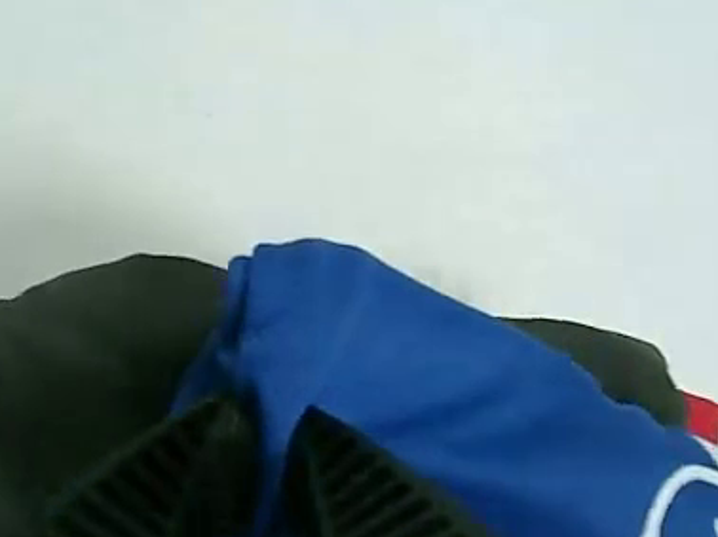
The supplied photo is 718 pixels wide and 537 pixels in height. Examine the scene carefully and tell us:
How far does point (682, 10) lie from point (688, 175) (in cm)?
4.9

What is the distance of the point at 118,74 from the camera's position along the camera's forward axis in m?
0.22

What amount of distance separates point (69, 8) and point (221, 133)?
5.1 cm

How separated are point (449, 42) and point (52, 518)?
0.18 meters

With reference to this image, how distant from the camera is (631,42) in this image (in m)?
0.26

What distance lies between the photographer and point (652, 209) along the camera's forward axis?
0.25m

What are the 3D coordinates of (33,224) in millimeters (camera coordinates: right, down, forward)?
(-83, -11, 214)

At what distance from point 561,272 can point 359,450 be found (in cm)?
14.0

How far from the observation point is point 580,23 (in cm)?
25.2

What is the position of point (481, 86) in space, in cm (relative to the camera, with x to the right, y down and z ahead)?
(3.4, -5.1, 24.4)

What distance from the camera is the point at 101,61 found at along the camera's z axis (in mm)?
222

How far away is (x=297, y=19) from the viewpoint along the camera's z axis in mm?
235

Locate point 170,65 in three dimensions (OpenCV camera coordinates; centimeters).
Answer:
(-5.0, -5.4, 22.6)

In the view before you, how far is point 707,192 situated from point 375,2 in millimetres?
110

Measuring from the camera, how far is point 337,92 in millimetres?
235

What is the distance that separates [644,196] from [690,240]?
0.02 metres

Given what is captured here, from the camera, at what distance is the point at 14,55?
0.22m

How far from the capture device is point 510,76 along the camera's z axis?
9.68 inches
